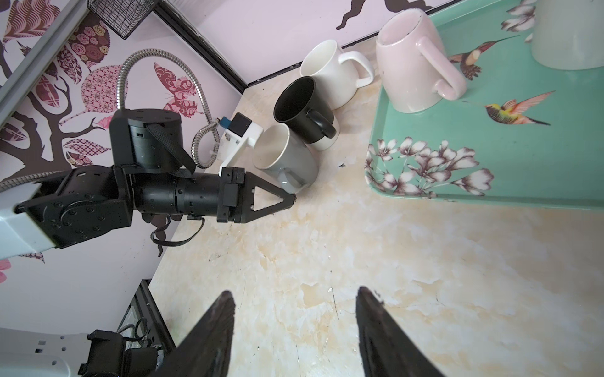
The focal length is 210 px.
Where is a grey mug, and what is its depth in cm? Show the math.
Position in the image: (282, 156)
Edges: (270, 175), (302, 142)
Apparent size = sqrt((302 - 270)**2 + (175 - 142)**2) = 46 px
Physical size ~ 7.1 cm
Distance = focal length * physical size / apparent size = 210 * 7.1 / 46 = 32.4 cm
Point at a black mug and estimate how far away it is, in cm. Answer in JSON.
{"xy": [317, 121], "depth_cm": 31.7}
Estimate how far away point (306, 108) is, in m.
0.32
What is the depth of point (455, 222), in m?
0.23
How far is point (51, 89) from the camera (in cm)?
52.0
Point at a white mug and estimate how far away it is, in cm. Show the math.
Position in the image: (328, 66)
Edges: (316, 46), (355, 91)
Apparent size = sqrt((355 - 316)**2 + (91 - 46)**2) = 60 px
Physical size ~ 11.0 cm
Distance = focal length * physical size / apparent size = 210 * 11.0 / 60 = 38.5 cm
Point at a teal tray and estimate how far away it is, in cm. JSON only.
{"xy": [443, 153], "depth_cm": 26.1}
